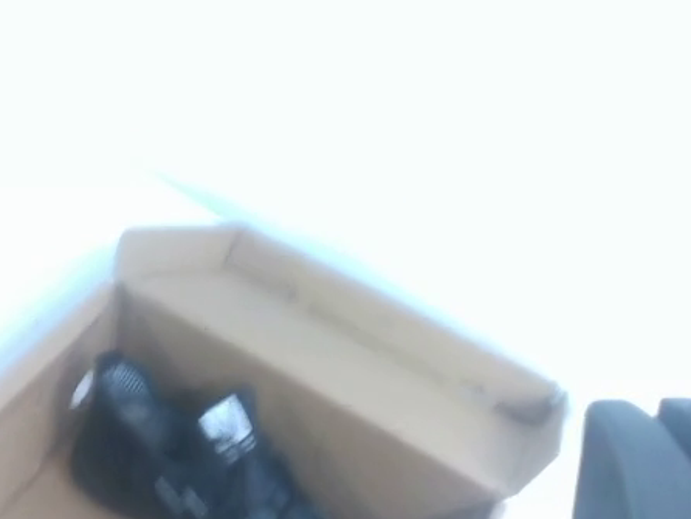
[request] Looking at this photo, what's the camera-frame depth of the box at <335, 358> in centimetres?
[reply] Roughly 72.3 cm.
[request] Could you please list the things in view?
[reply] Open cardboard box, black items, dark grey gripper fingers
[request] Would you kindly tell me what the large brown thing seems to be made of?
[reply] It seems to be made of cardboard.
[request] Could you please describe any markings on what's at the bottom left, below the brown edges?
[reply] It has pale, silvery-white patches and a fine textured area near its top.
